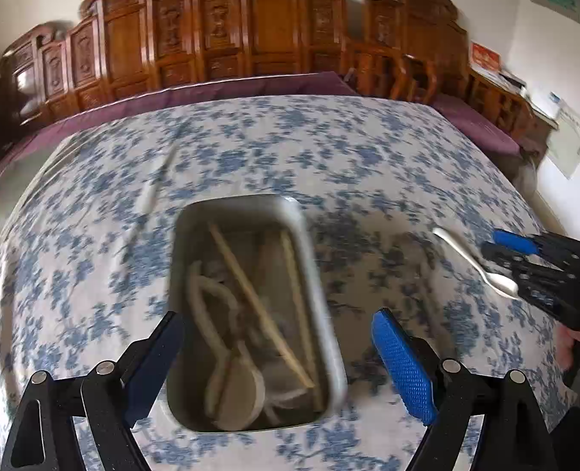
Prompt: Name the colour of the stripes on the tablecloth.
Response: It's floral, not striped.

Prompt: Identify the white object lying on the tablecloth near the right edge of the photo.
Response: It is a white spoon.

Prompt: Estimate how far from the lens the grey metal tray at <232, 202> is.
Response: Roughly 26.5 centimeters

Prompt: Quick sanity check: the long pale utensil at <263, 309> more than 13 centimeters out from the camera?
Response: Yes

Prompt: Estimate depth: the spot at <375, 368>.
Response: Roughly 20.7 centimeters

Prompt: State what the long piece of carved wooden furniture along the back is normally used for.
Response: Sitting on.

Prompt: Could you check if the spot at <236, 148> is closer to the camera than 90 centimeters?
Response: Yes

